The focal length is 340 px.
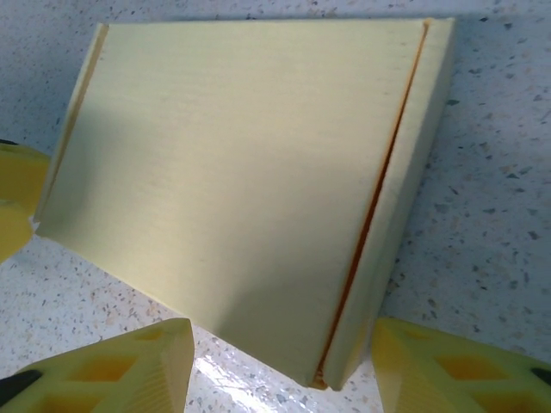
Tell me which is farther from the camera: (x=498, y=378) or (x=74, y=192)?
(x=74, y=192)

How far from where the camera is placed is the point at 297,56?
10.9 cm

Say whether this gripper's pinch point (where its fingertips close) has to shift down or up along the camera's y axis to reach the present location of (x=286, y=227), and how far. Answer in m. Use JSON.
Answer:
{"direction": "up", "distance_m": 0.029}

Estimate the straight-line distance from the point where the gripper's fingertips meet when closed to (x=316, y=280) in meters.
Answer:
0.02

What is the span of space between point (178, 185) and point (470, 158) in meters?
0.10

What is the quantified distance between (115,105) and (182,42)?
0.131 ft

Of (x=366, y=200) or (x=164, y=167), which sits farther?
(x=164, y=167)

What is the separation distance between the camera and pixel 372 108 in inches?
3.73

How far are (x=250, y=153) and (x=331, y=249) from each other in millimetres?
41

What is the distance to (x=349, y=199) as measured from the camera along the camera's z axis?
0.304 ft

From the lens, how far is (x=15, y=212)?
0.11 m

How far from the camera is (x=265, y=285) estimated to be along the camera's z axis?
0.327ft

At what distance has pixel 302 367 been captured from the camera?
0.09 metres

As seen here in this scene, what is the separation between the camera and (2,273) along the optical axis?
0.781 feet

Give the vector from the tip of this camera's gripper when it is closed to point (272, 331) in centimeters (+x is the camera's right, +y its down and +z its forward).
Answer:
(-0.3, 0.0, 0.3)

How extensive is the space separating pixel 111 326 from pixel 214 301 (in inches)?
4.19

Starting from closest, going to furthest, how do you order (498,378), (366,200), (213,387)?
(498,378), (366,200), (213,387)

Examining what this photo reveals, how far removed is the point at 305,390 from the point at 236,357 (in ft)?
0.11

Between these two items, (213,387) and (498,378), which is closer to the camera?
(498,378)

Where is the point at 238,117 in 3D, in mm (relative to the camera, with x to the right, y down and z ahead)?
(-13, -31, 114)

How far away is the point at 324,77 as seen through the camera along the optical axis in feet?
0.34

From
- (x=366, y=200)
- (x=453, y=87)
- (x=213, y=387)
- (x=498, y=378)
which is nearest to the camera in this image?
(x=498, y=378)

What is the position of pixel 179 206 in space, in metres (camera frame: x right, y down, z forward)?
(-0.034, -0.001, 0.119)

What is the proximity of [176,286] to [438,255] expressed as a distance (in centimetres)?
9.0

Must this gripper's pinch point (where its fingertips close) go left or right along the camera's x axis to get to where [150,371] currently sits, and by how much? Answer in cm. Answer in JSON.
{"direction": "left", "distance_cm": 2.6}

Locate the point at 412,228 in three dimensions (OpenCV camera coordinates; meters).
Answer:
(0.049, 0.007, 0.121)

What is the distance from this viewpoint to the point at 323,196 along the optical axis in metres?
0.10
